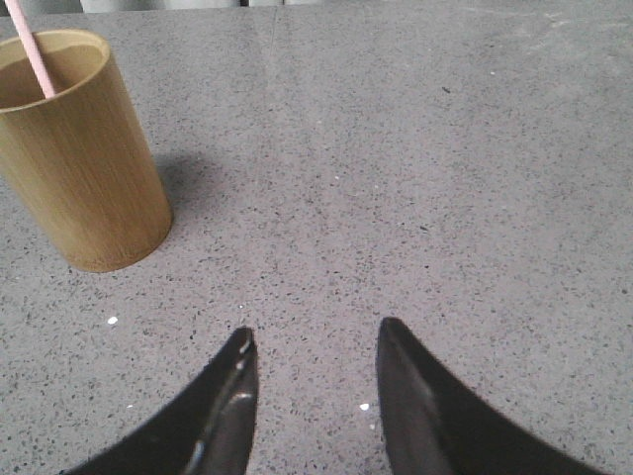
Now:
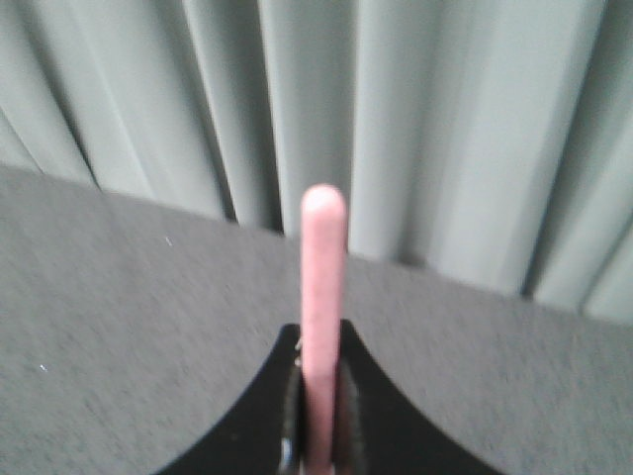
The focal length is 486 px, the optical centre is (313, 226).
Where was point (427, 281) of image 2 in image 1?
[157, 14]
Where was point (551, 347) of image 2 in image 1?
[257, 28]
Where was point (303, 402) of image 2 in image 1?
on the gripper
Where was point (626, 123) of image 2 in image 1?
out of view
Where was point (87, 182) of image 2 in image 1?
out of view
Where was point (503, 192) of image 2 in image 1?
out of view
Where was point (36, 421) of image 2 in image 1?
out of view
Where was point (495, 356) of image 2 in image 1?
[213, 42]
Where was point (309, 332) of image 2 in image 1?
moved
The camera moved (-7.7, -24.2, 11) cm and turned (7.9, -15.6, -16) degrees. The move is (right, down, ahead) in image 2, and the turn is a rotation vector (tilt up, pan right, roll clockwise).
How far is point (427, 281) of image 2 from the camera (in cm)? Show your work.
In image 1: (157, 14)
Lens distortion: small
With the camera's turn undone = (157, 14) rotated by (-7.9, 15.6, 16) degrees = (347, 81)
Disparity in y = 81 - 281 = -200 px
Pixels from centre = 81 - 226 = -145 px
Depth = (focal length × move down - pixels from centre × move ahead) / disparity = (486 × (-24.2) - (-145) × 11) / (-200) = (-11761.2 - (-1595)) / (-200) = -10166.2 / (-200) = 50.8 cm
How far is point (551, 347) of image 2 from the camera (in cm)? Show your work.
In image 1: (257, 28)
Lens distortion: small
With the camera's turn undone = (257, 28) rotated by (-7.9, 15.6, 16) degrees = (435, 110)
Disparity in y = 110 - 347 = -237 px
Pixels from centre = 110 - 226 = -116 px
Depth = (focal length × move down - pixels from centre × move ahead) / disparity = (486 × (-24.2) - (-116) × 11) / (-237) = (-11761.2 - (-1276)) / (-237) = -10485.2 / (-237) = 44.2 cm
